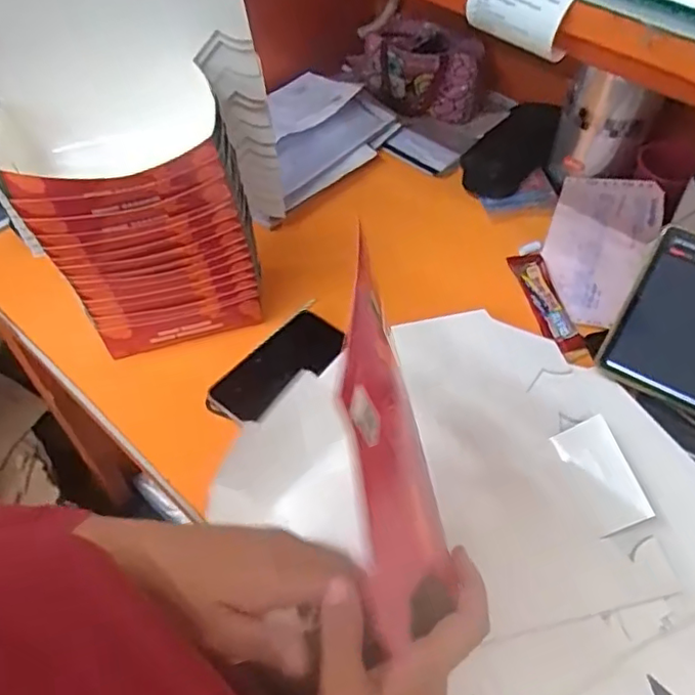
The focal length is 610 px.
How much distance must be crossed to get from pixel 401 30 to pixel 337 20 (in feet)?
0.36

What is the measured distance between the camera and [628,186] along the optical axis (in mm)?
815

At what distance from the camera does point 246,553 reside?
13.98 inches

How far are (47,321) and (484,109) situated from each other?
774mm

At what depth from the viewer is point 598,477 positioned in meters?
0.59

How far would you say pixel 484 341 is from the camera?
69.3 centimetres

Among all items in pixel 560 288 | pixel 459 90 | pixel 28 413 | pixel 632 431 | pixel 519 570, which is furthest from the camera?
pixel 28 413

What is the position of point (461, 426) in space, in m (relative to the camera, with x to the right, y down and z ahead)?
(0.117, 0.081, 0.632)

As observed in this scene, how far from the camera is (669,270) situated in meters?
0.62

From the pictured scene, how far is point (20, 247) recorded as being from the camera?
861mm

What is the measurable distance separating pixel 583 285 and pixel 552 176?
0.19m

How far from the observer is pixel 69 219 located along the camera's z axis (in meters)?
0.53

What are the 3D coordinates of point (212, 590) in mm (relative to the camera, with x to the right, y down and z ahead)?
(-72, 129, 334)

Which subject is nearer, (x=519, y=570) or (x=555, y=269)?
(x=519, y=570)

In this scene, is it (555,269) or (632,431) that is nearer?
(632,431)

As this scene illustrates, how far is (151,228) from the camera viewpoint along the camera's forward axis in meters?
0.56

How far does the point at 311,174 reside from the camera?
87.1 cm

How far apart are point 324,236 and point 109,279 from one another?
1.065 ft

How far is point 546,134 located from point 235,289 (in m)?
0.52

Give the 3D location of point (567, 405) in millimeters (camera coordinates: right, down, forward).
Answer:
(236, 62, 653)

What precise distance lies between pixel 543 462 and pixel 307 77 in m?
0.73

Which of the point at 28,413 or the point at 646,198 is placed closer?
the point at 646,198

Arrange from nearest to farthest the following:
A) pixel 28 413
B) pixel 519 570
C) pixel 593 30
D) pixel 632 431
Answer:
1. pixel 593 30
2. pixel 519 570
3. pixel 632 431
4. pixel 28 413
